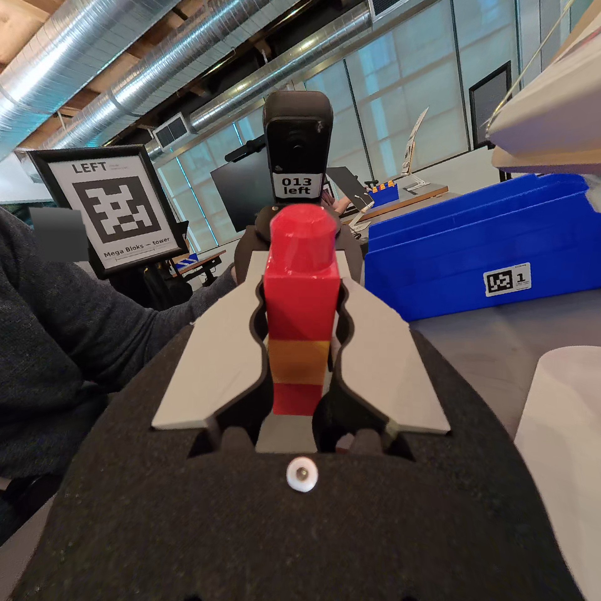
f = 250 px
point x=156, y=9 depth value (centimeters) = 218.5
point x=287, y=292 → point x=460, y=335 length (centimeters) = 23.6
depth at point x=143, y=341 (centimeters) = 38.3
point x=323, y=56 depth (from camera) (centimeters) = 368.2
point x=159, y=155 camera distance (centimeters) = 475.6
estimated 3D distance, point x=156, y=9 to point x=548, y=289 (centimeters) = 350.1
